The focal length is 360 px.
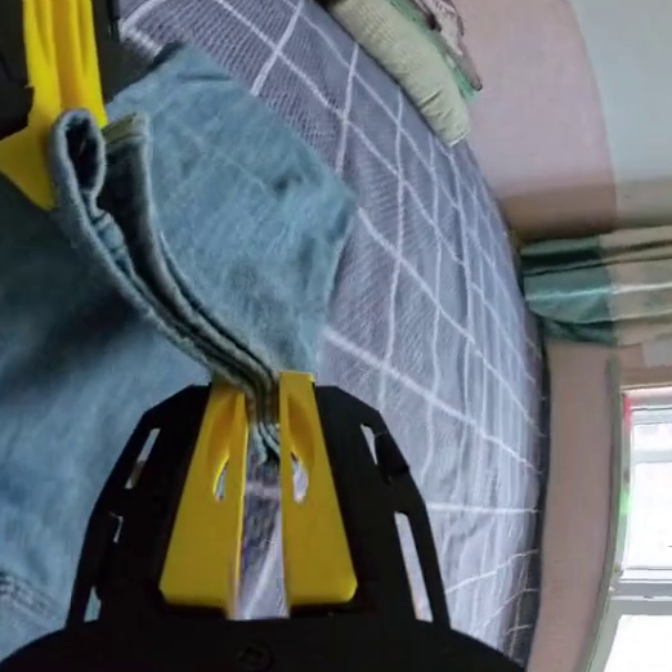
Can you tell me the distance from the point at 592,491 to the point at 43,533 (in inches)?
67.12

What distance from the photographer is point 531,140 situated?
1106 mm

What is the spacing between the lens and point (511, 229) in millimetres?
1509

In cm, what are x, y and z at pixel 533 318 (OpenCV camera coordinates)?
(88.3, -9.4, 150.5)

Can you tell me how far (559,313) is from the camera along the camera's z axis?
4.716 ft

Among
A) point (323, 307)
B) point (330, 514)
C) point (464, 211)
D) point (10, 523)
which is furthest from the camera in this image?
point (464, 211)

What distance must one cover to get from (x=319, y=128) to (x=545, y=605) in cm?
176.8

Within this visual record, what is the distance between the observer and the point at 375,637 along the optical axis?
43mm

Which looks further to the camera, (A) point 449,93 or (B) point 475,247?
(B) point 475,247

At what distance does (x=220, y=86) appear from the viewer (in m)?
0.29

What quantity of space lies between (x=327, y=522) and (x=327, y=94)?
21.96 inches

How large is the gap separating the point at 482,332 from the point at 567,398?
925mm

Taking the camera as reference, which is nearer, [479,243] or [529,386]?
[479,243]

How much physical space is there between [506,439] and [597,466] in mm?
720

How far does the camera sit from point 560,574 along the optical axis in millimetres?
1134

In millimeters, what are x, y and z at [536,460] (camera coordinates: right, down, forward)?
(830, 473, 1305)

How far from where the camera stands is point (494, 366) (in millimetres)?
895

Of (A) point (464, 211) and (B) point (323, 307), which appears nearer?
(B) point (323, 307)

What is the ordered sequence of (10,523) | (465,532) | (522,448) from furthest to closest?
(522,448) → (465,532) → (10,523)

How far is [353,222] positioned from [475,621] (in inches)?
37.78

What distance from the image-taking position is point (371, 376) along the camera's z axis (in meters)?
0.43

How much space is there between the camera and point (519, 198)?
4.473ft

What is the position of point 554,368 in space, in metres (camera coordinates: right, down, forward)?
(0.998, 0.123, 1.497)
